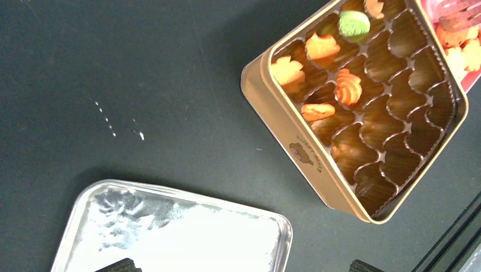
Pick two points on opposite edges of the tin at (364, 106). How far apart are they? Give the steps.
Real size ≈ 18.8 cm
Edge pixels: (292, 160), (441, 50)
Size in the image = √((441 − 292)² + (160 − 50)²) = 185 px
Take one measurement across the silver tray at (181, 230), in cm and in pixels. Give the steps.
Real size ≈ 18.4 cm
Edge pixels: (67, 225), (290, 225)
Size in the image = 290 − 67 = 223 px
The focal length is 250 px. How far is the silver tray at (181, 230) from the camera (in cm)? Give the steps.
Depth = focal length × real size / size in the image = 250 × 18.4 / 223 = 20.6 cm
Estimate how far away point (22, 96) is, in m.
0.172
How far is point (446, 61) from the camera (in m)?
0.246
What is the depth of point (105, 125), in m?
0.190
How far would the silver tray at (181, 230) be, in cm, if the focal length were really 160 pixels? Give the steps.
Depth = focal length × real size / size in the image = 160 × 18.4 / 223 = 13.2 cm
